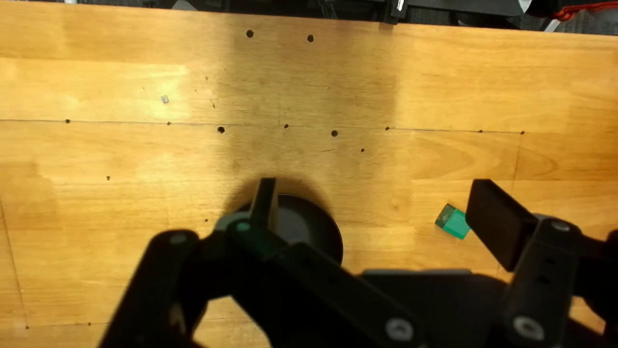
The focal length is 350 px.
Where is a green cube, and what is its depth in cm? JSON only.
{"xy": [451, 218], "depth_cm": 53.7}
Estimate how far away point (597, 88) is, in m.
0.532
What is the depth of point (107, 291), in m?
0.523
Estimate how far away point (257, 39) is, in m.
0.475
